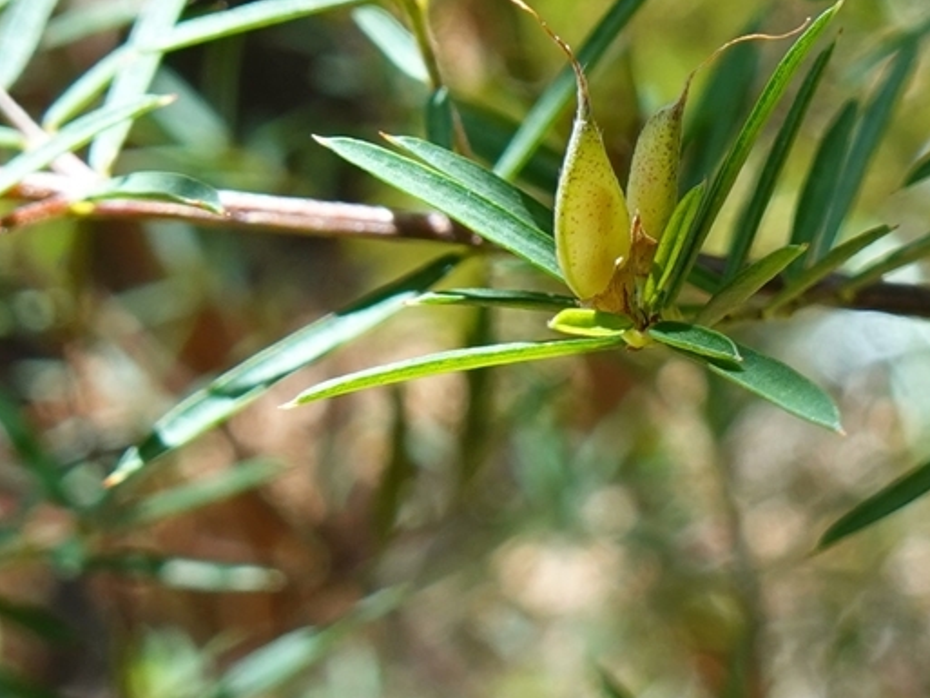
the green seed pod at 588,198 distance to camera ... 105 mm
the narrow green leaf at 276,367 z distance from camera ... 115 mm
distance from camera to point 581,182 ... 105 mm
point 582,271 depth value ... 106 mm
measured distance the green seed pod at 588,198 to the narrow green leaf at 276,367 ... 21 mm
